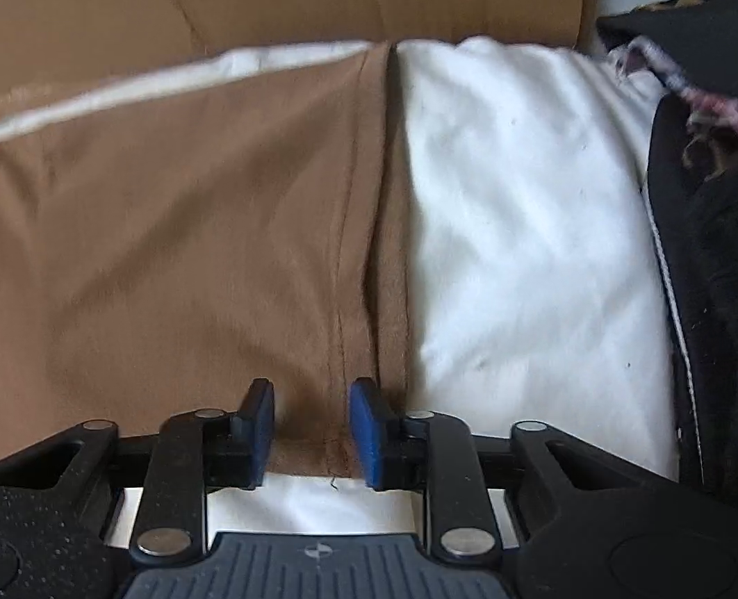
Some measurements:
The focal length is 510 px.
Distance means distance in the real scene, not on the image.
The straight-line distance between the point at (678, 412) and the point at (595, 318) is 44 mm.
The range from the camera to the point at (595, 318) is 163 mm.
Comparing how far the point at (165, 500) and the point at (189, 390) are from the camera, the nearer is the point at (165, 500).
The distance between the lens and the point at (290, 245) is 194 mm.
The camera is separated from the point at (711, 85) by 90 mm.
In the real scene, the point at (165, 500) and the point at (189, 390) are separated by 110 mm, point to point.
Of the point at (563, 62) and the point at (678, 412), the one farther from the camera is the point at (563, 62).
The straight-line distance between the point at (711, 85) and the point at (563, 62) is 130 mm.
